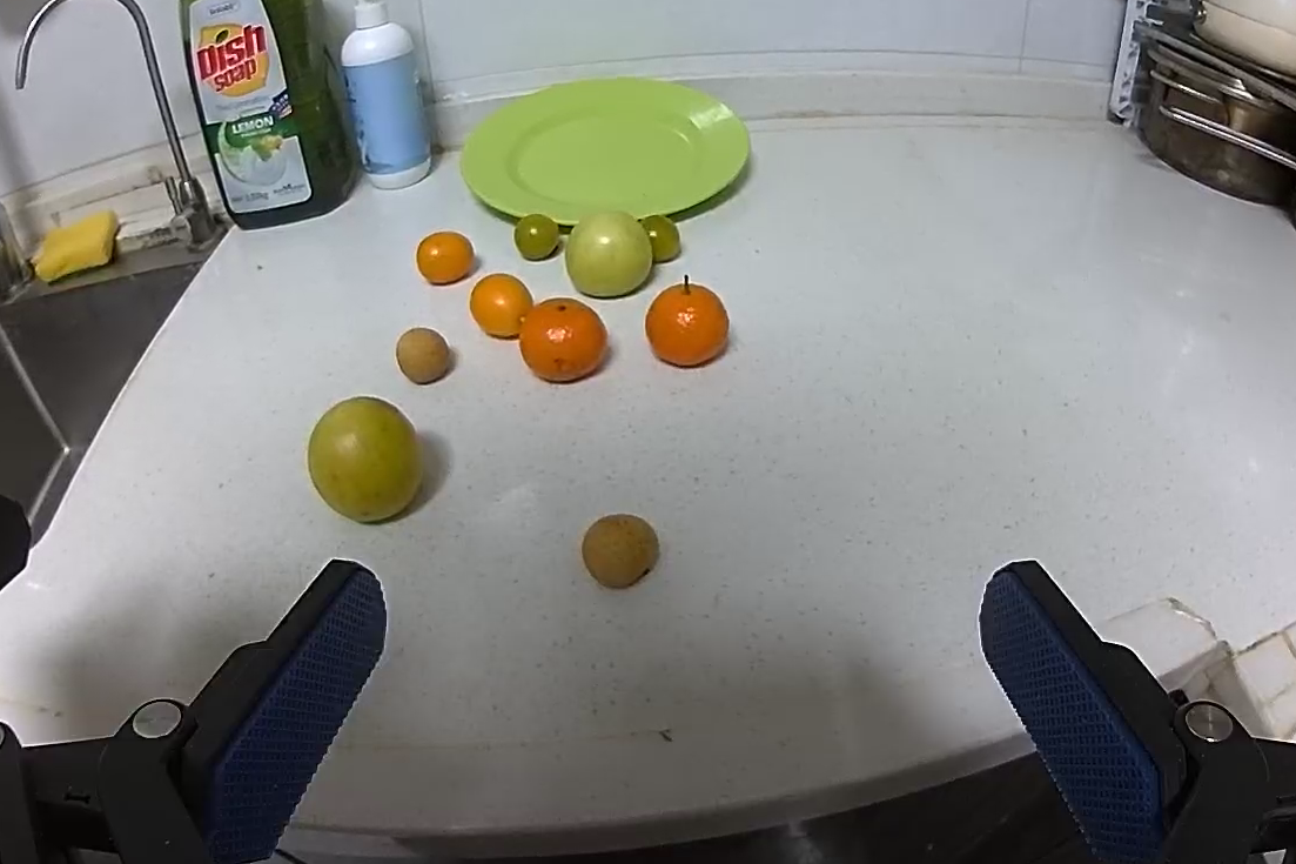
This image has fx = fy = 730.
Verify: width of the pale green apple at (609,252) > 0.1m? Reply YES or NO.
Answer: NO
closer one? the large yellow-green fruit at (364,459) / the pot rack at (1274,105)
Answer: the large yellow-green fruit
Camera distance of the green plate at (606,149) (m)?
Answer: ~0.559m
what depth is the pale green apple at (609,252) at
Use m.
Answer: ~0.393m
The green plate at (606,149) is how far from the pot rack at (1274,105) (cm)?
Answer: ~61.2cm
